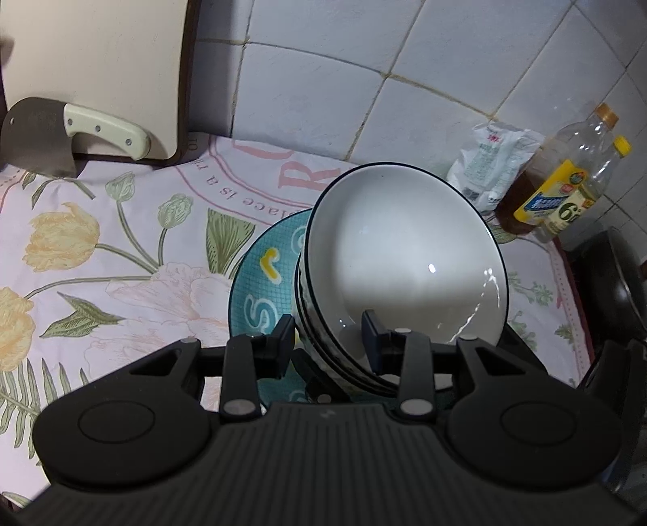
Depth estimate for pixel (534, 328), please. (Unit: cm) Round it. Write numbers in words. thirty-three centimetres
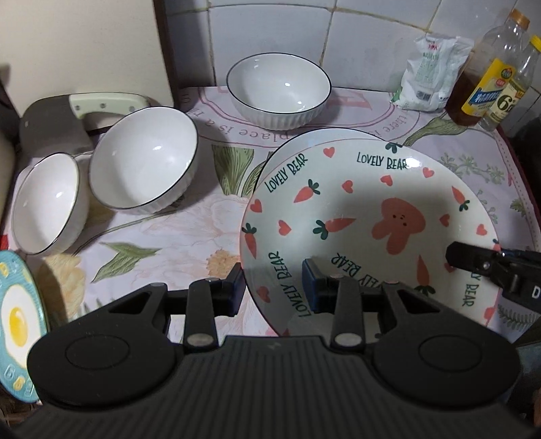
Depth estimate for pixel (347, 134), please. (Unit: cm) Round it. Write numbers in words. twenty-five centimetres
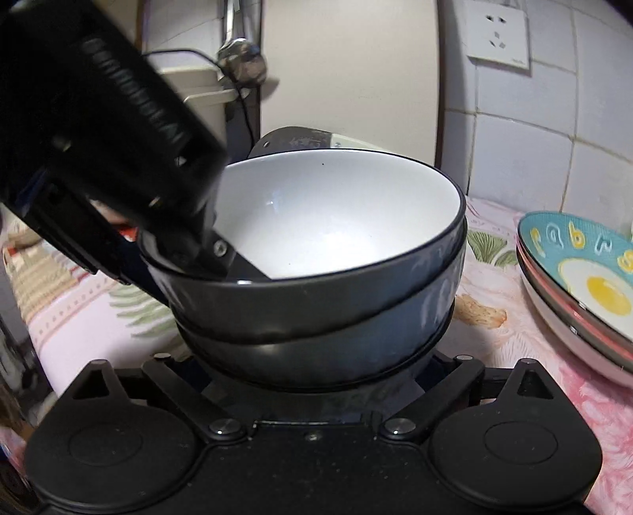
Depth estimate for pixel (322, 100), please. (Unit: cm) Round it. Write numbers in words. thirty-five centimetres
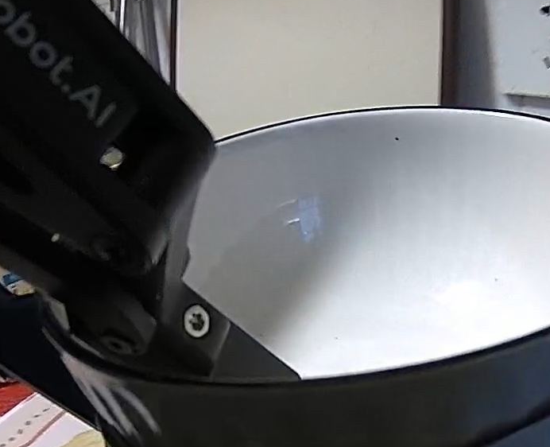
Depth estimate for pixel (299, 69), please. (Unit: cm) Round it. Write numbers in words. forty-seven centimetres
